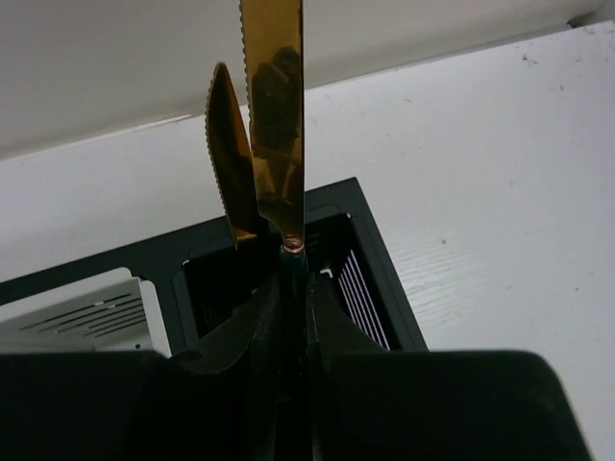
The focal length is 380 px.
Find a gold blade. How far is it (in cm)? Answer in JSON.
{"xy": [272, 24], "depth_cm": 9.1}
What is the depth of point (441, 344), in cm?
27.6
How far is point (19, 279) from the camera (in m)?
0.156
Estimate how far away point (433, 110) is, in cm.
34.1
